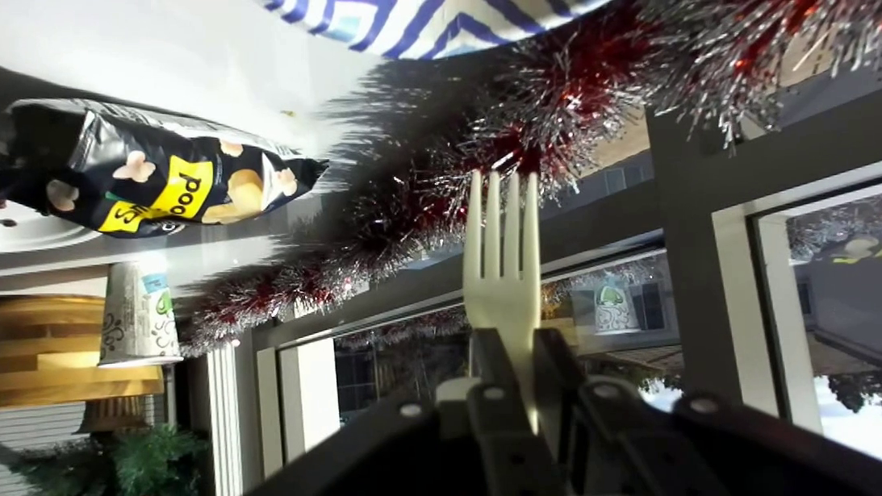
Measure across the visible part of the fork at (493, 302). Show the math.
Real span: about 2.3 cm
Opposite edges: (464, 302), (540, 302)
Span in the image = 540 - 464 = 76 px
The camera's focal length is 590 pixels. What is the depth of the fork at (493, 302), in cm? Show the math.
Depth = focal length * real span / span in the image = 590 * 2.3 / 76 = 17.9 cm
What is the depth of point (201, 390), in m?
1.38
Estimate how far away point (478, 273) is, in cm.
18.6
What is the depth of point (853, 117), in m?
0.39
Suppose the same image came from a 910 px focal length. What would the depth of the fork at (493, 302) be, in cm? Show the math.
Depth = focal length * real span / span in the image = 910 * 2.3 / 76 = 27.5 cm
